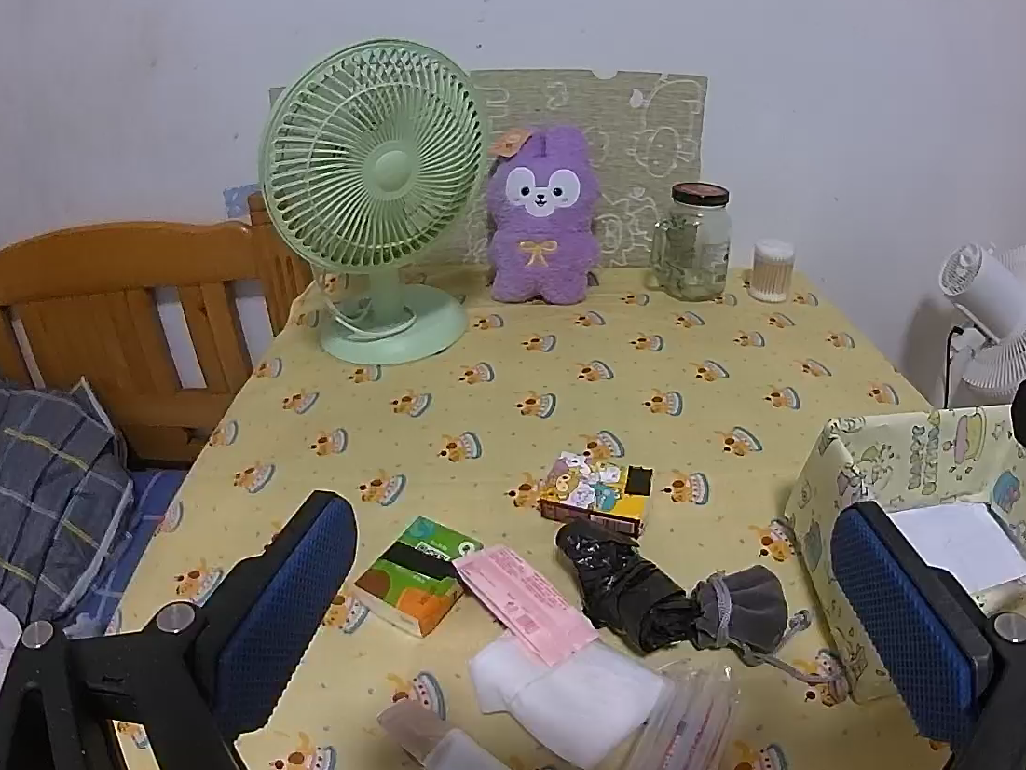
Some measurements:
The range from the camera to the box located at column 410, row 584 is 0.307 m.
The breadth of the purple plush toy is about 0.124 m.
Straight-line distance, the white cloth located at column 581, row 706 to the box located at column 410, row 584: 0.126 m.
